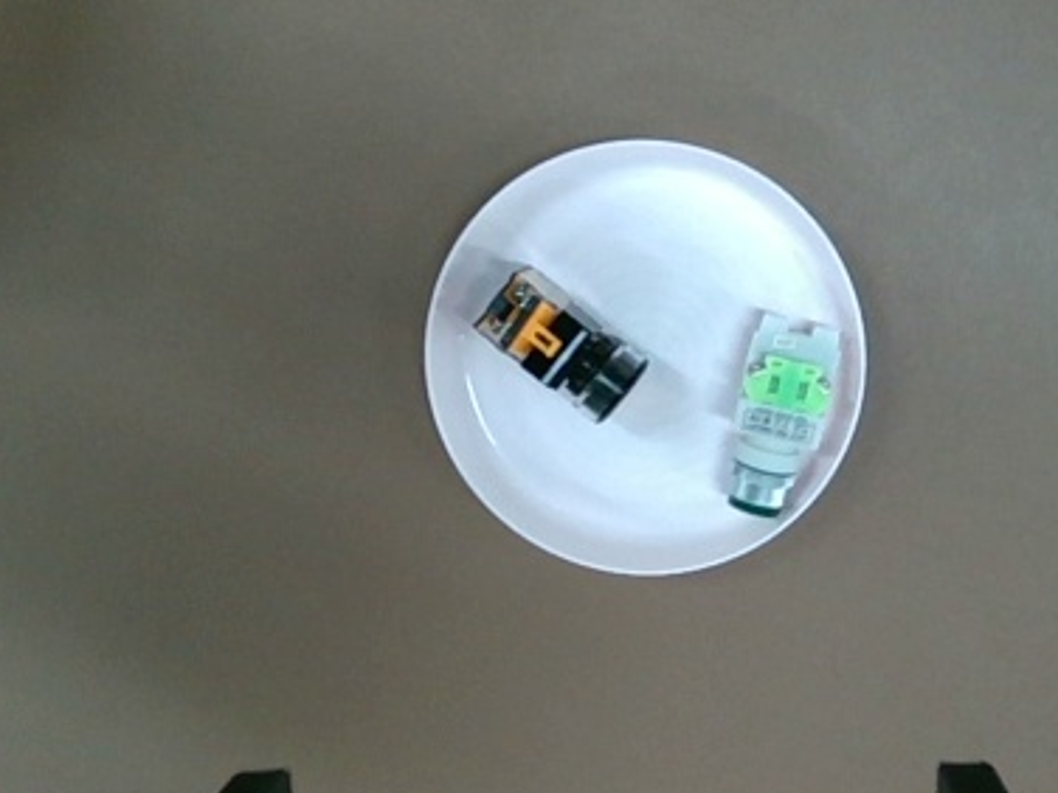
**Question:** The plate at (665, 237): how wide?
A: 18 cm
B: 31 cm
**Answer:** A

